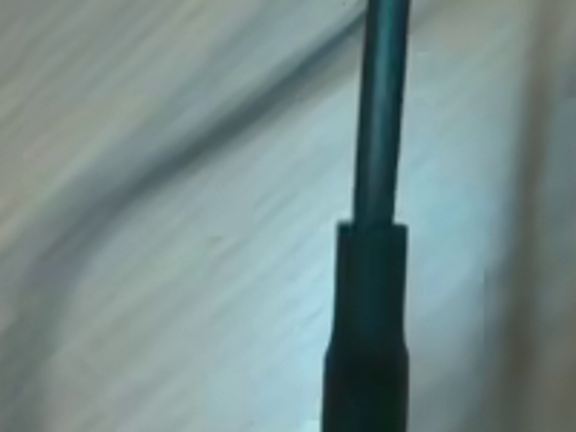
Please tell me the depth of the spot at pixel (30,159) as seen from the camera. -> Depth: 242 millimetres.
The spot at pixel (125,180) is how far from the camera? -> I'd estimate 236 millimetres.
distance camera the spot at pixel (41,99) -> Close to 243 millimetres.
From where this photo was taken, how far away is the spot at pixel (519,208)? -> Estimated at 213 millimetres.
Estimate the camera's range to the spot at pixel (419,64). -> It's roughly 221 millimetres from the lens.
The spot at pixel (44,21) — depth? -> The spot at pixel (44,21) sits about 244 millimetres away.
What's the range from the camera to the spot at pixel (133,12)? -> The depth is 239 millimetres.
